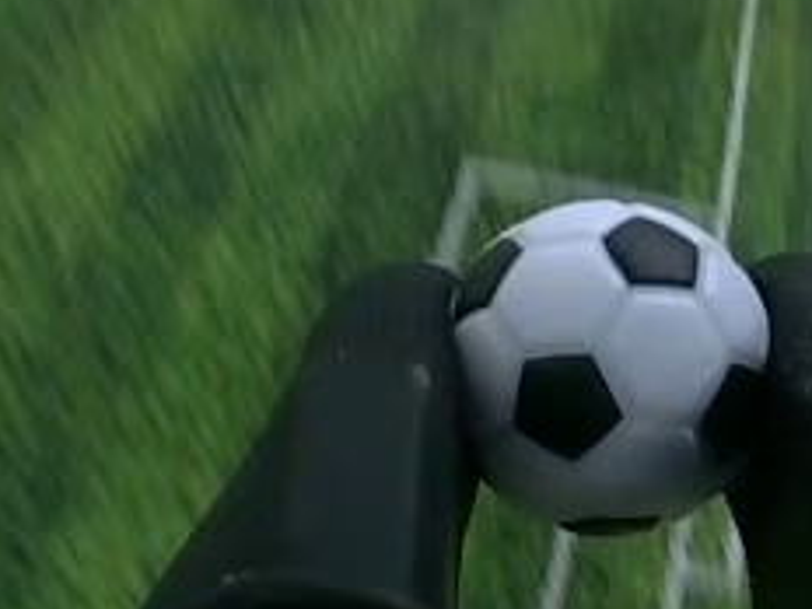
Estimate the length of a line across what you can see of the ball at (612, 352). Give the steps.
Actual span ≈ 2.3 cm
Edges: (612, 201), (612, 530)
Span in the image = 530 - 201 = 329 px
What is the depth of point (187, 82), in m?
0.19
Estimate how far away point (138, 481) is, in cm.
14.4
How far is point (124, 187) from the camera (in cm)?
17.3
